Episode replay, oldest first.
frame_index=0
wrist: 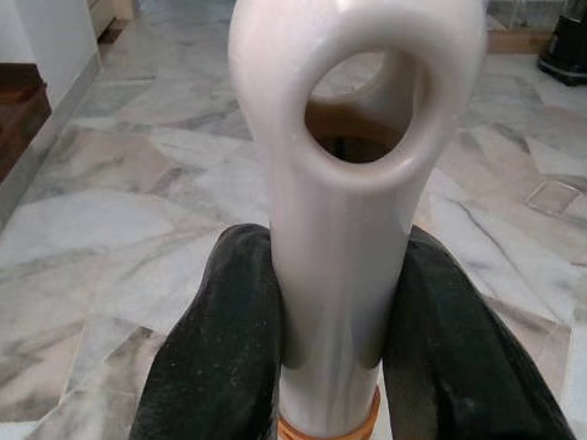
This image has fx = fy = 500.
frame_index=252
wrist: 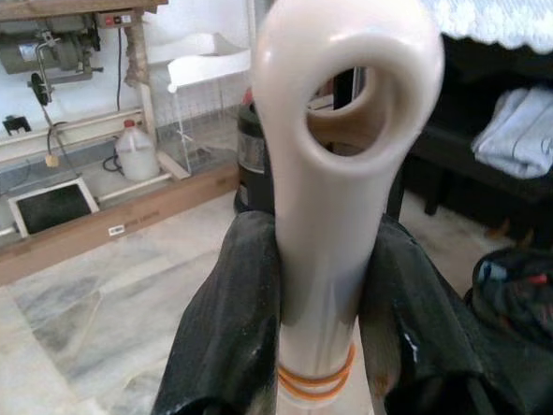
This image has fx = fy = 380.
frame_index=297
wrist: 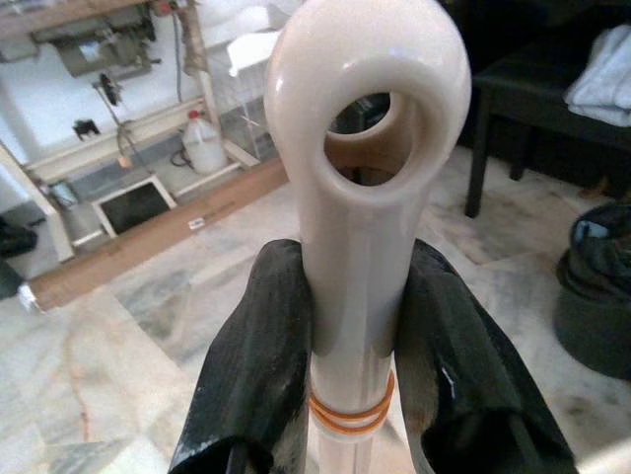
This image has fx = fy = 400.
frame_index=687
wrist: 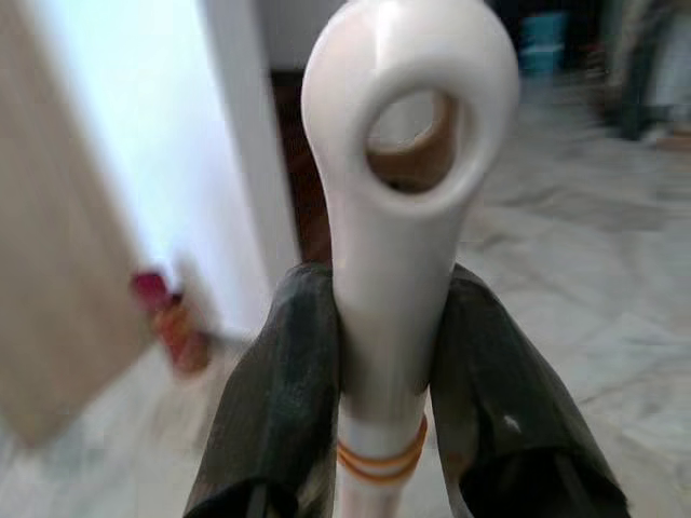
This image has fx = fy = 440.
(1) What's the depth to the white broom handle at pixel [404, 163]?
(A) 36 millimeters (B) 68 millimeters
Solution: (B)
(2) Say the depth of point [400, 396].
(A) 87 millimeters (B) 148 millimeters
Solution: (A)
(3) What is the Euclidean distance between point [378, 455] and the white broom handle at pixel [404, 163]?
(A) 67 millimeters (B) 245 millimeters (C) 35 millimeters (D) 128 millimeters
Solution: (A)
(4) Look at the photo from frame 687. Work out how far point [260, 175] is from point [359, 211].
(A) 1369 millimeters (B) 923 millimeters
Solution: (B)
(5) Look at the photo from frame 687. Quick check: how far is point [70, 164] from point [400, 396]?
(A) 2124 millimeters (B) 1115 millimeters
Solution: (B)
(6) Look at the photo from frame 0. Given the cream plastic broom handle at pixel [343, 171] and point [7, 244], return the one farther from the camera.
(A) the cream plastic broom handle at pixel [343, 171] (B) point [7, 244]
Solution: (B)
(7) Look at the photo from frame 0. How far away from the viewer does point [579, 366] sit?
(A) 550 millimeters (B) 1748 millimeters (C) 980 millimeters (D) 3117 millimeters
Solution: (C)
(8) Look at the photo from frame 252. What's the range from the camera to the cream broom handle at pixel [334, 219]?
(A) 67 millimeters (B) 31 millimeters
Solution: (A)
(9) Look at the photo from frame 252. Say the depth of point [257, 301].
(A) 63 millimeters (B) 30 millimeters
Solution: (A)
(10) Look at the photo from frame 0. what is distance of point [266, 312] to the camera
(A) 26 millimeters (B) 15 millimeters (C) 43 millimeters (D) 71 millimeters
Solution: (D)
